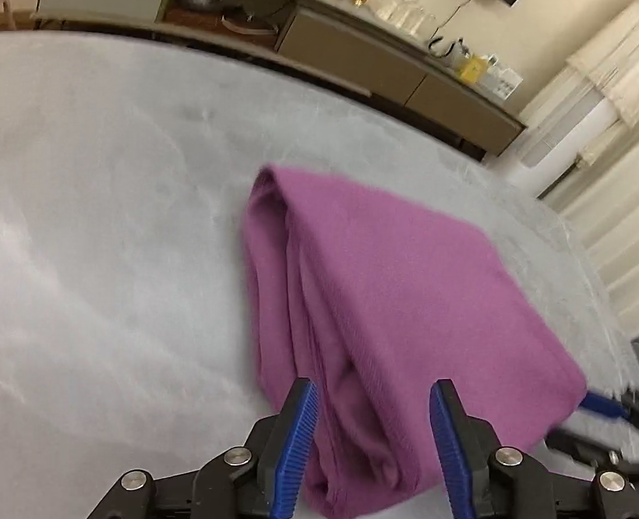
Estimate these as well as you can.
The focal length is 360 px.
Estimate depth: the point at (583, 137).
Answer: approx. 133.7 centimeters
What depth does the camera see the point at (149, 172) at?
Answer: approx. 24.6 centimeters
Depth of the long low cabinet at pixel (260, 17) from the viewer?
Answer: approx. 126.3 centimeters
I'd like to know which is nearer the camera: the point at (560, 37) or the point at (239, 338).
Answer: the point at (239, 338)
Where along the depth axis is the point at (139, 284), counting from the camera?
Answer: approx. 19.1 centimeters
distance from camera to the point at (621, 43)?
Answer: approx. 98.3 centimeters
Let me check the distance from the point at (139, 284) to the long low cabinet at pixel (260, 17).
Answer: approx. 150.1 centimeters
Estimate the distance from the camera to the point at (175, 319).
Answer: approx. 18.9 centimeters
